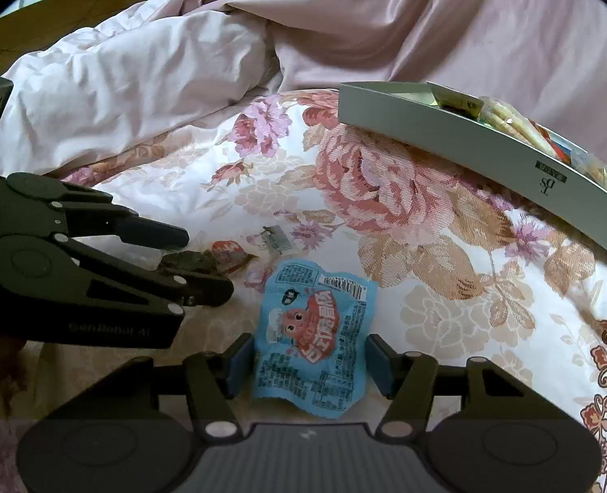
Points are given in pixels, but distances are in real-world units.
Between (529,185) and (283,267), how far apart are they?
170 mm

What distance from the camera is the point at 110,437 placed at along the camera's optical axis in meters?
0.042

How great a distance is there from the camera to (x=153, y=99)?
0.308 meters

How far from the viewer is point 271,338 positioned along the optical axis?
5.16 inches

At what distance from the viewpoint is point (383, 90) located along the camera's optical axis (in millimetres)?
282

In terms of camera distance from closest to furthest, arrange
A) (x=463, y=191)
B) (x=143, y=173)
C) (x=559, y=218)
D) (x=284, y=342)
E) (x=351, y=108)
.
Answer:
(x=284, y=342) → (x=559, y=218) → (x=463, y=191) → (x=351, y=108) → (x=143, y=173)

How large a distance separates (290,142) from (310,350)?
0.252m

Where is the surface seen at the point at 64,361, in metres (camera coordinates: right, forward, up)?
(-0.142, 0.123, -0.063)

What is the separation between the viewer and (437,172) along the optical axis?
0.218m

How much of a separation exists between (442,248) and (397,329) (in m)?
0.086

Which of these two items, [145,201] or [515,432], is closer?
[515,432]

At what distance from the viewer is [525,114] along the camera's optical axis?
1.178 ft

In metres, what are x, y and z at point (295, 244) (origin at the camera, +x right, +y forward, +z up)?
(-0.006, 0.217, 0.002)

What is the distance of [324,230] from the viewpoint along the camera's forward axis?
229 millimetres

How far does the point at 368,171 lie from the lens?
0.263m

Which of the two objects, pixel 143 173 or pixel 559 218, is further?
pixel 143 173

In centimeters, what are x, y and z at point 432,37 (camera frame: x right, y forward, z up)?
(20.7, 37.0, 35.1)

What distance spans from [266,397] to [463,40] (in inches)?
23.61

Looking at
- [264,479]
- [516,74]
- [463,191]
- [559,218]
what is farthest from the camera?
[516,74]

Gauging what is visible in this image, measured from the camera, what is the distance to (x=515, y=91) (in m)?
0.357

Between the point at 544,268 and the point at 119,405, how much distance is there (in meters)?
0.255

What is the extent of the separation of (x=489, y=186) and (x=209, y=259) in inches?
8.30
